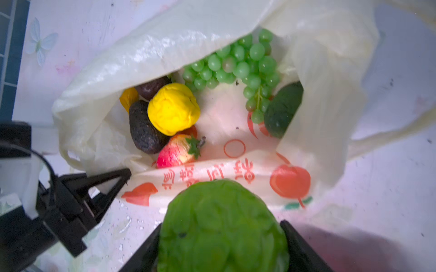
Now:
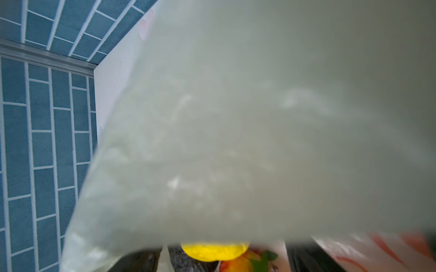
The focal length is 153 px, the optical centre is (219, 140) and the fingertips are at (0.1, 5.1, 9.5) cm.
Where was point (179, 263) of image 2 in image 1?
[140, 132]
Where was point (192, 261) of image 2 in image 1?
[152, 131]
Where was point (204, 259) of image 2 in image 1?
[160, 129]
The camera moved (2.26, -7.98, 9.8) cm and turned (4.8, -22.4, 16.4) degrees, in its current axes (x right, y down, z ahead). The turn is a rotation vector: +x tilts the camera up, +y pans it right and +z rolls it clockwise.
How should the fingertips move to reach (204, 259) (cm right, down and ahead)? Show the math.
Same point in image 1: (160, 129)
Lens distortion: small, but non-square pixels can throw off triangulation
Estimated depth ≈ 13.7 cm
Right of the camera ≈ -1.4 cm
Down from the camera ≈ 10.0 cm
From the fingertips = (right, down, depth) - fingertips = (-1.4, 10.0, 13.7) - (0.1, 5.1, 9.5) = (-1.5, 4.9, 4.2) cm
Is that point where the fingertips would close? no
